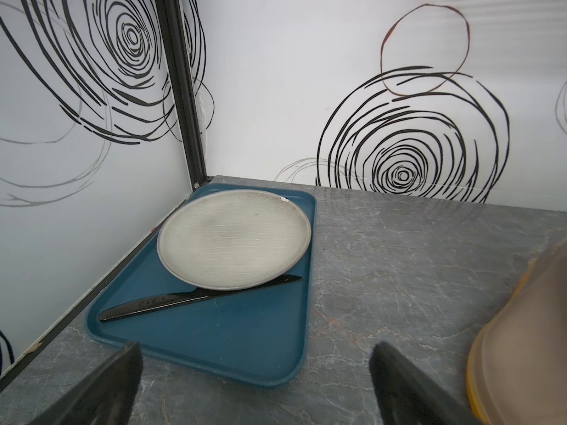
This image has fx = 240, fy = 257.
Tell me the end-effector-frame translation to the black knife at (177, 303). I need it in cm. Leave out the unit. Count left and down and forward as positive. 8.5, 10.6, 12.4
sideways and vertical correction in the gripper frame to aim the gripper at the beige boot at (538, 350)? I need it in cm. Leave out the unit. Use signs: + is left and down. -24.3, 10.2
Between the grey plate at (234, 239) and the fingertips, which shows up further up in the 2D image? the grey plate at (234, 239)
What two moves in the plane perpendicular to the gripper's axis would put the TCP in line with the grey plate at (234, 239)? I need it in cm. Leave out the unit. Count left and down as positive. 3.1, 8.7
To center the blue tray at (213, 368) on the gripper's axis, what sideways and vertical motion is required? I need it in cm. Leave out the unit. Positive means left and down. 3.8, 11.4
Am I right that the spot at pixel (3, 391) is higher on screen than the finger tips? no
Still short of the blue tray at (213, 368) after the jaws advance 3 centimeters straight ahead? yes
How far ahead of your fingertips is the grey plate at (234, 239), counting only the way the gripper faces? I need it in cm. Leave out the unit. 21.3
